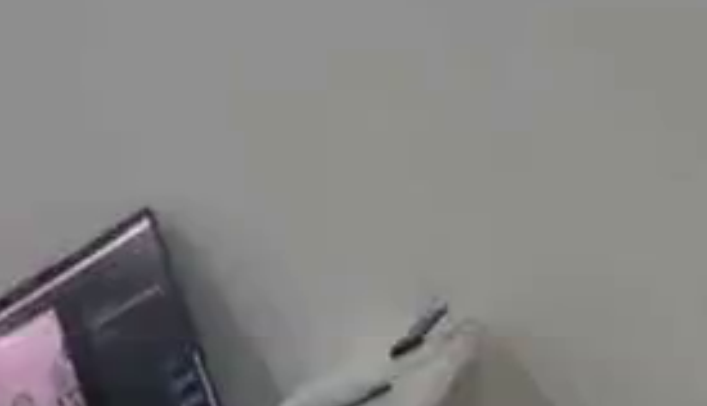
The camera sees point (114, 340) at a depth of 950 millimetres.
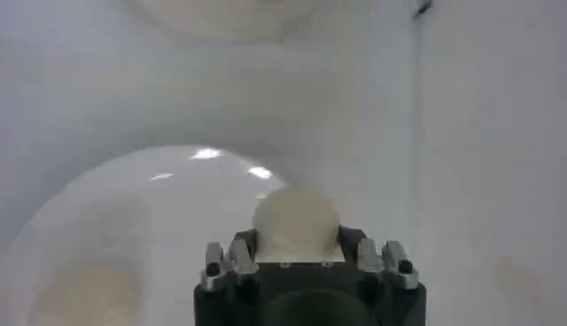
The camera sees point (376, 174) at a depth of 392 millimetres.
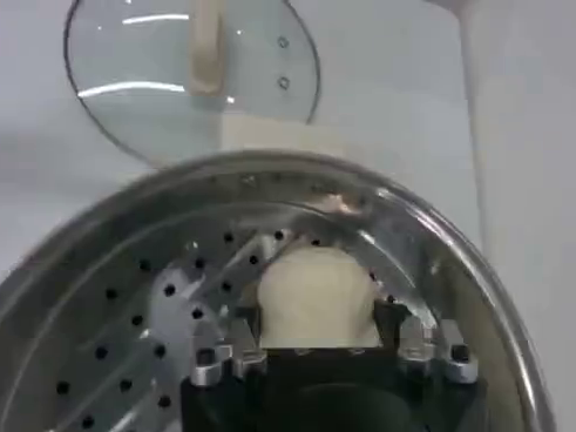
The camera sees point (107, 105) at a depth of 420 millimetres.
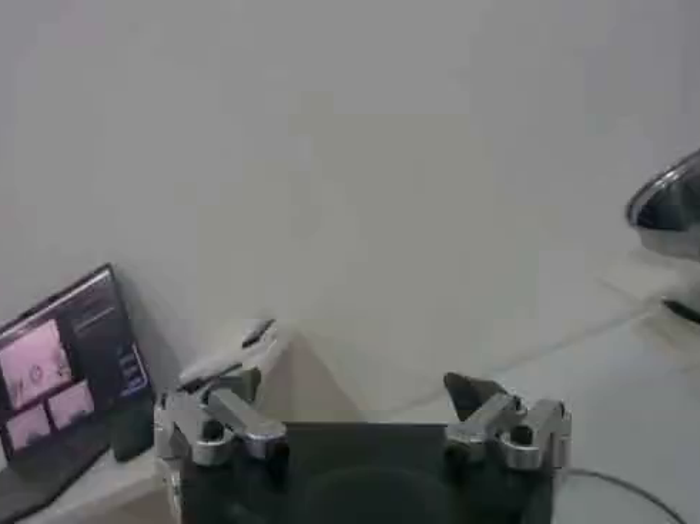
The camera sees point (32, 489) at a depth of 646 millimetres.
